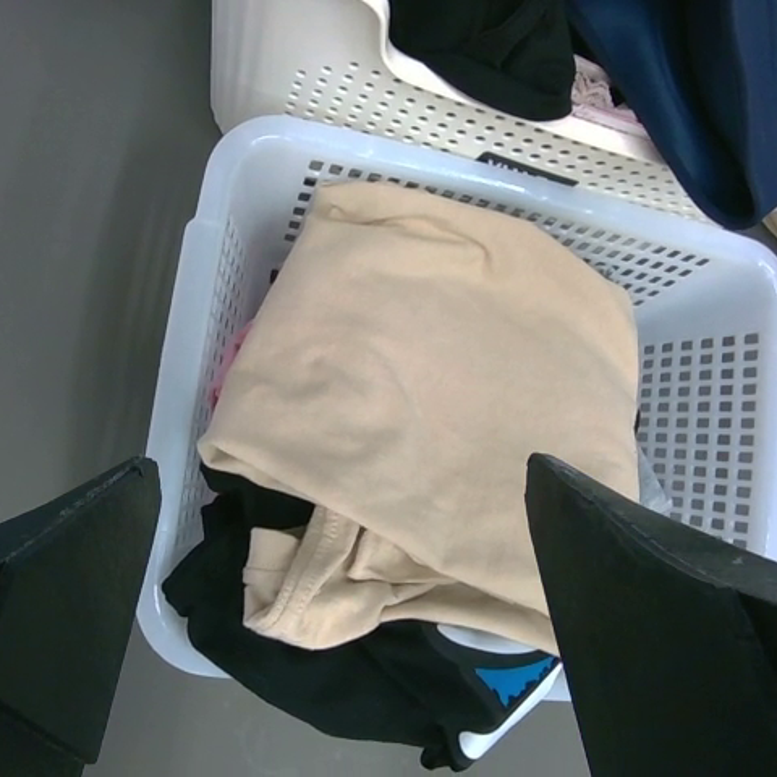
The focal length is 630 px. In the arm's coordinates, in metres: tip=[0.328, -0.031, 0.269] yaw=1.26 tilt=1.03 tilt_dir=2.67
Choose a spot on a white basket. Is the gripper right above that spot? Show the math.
White basket: pixel (763, 423)
Going straight down, the gripper lands at: (265, 473)
Offset right in the picture ≈ 0.294 m
Offset up in the picture ≈ 0.029 m
Picture right, in the arm's axes = (cos(yaw), sin(yaw)) = (cos(1.26), sin(1.26)) = (0.306, 0.952)
Picture up, in the arm's axes = (-sin(yaw), cos(yaw)) = (-0.952, 0.306)
Move = offset right × picture right + offset up × picture up = 0.294 × (0.306, 0.952) + 0.029 × (-0.952, 0.306) = (0.062, 0.289) m
Target = tip + move = (0.328, -0.031) + (0.062, 0.289) = (0.390, 0.258) m
Length of the move = √(0.062² + 0.289²) = 0.296 m
Lined up (within 0.02 m)? 0.296 ≥ 0.02, so no
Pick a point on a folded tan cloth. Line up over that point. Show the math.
Folded tan cloth: pixel (441, 373)
Going straight down, the gripper lands at: (265, 473)
Offset right in the picture ≈ 0.089 m
Offset up in the picture ≈ 0.050 m
Picture right, in the arm's axes = (cos(yaw), sin(yaw)) = (cos(1.26), sin(1.26)) = (0.306, 0.952)
Picture up, in the arm's axes = (-sin(yaw), cos(yaw)) = (-0.952, 0.306)
Move = offset right × picture right + offset up × picture up = 0.089 × (0.306, 0.952) + 0.050 × (-0.952, 0.306) = (-0.020, 0.100) m
Target = tip + move = (0.328, -0.031) + (-0.020, 0.100) = (0.308, 0.069) m
Length of the move = √((-0.020)² + 0.100²) = 0.102 m
Already lined up (within 0.02 m)? 0.102 ≥ 0.02, so no
